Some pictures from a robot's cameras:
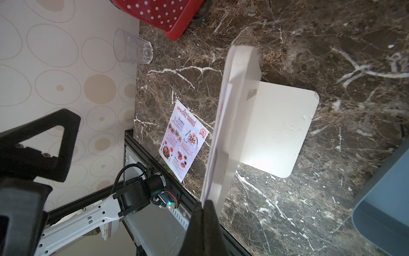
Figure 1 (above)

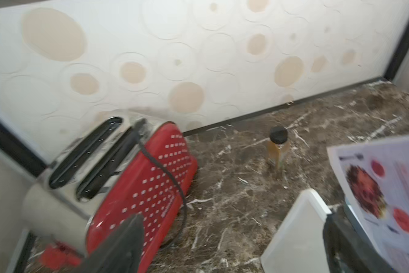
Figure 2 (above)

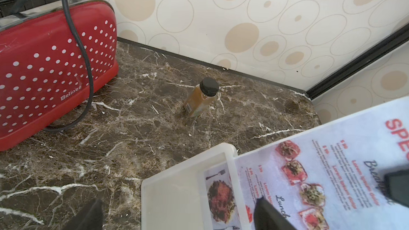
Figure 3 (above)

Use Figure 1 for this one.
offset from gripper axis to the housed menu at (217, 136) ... 8 millimeters to the right and 43 millimeters up
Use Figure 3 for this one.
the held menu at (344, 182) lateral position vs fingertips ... 118 millimeters to the right
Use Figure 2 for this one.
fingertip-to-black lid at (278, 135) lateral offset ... 104 millimeters to the right
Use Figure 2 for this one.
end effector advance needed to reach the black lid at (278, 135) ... 331 millimeters
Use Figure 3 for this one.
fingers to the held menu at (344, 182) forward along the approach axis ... 31 millimeters
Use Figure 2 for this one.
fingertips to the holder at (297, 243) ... 90 millimeters to the right, 199 millimeters down and 115 millimeters forward
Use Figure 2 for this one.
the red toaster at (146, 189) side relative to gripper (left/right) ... left
